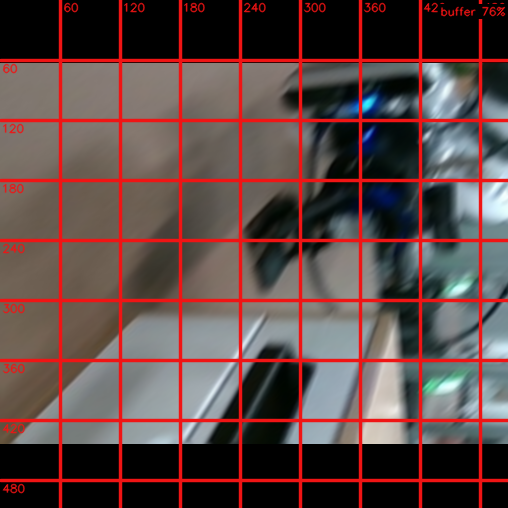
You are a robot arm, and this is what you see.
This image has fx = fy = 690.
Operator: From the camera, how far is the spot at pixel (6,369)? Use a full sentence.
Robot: Along the camera's viewing axis, the spot at pixel (6,369) is 16.5in out.
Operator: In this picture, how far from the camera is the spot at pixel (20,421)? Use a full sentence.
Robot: Judging by eye, the spot at pixel (20,421) is 16.9in from the camera.
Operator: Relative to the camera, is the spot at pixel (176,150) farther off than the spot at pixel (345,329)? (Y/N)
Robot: Y
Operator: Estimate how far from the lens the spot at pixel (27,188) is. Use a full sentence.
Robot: From where the picture was taken, the spot at pixel (27,188) is about 17.3in away.
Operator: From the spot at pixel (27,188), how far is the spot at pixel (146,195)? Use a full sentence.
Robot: In the real scene, the spot at pixel (27,188) and the spot at pixel (146,195) are separated by 5.8in, point to point.
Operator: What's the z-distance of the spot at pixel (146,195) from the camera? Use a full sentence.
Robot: The distance between the lens and the spot at pixel (146,195) is 22.8in.
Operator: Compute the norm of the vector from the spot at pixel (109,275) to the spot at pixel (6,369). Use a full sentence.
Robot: The direct distance between the spot at pixel (109,275) and the spot at pixel (6,369) works out to 4.9in.
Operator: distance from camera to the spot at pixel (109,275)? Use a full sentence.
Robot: The camera is separated from the spot at pixel (109,275) by 20.7in.
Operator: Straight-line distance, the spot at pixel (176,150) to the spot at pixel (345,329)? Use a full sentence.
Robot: The direct distance between the spot at pixel (176,150) and the spot at pixel (345,329) works out to 9.8in.
